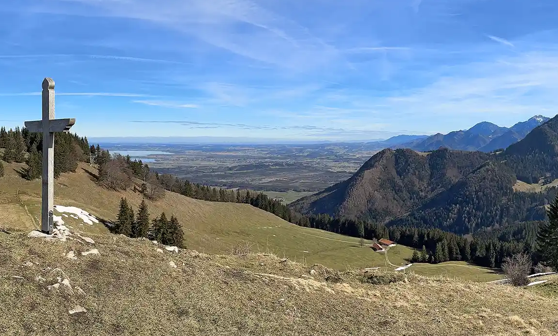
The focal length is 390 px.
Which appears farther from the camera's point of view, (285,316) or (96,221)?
(96,221)

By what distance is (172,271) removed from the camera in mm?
15519

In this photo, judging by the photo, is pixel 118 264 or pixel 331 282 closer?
pixel 118 264

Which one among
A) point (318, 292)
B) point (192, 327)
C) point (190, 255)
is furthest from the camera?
point (190, 255)

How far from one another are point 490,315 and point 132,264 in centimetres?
1525

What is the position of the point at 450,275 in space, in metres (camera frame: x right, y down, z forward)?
(32.59, 20.55, 70.82)

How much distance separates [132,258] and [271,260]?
841 centimetres

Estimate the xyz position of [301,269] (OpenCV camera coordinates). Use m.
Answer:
(1.30, 5.78, 21.54)

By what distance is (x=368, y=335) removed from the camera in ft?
41.6

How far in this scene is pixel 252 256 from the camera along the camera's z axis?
23.0 meters

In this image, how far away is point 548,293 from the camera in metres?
23.1

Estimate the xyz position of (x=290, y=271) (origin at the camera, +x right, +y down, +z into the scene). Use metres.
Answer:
(0.63, 5.55, 20.33)

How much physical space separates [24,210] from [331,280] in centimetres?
4486

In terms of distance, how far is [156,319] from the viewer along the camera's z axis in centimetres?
1140

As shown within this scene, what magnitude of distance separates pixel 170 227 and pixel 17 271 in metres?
57.2

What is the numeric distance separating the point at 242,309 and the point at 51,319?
5.65m

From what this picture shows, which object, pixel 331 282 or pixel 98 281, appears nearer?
pixel 98 281

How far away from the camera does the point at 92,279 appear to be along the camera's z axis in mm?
13454

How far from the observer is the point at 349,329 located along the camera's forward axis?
12976 millimetres

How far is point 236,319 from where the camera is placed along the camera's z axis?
1237 cm

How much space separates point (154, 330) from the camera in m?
10.7

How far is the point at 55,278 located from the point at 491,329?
15.6 metres

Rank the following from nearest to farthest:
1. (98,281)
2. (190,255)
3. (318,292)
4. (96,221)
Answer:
(98,281), (318,292), (190,255), (96,221)
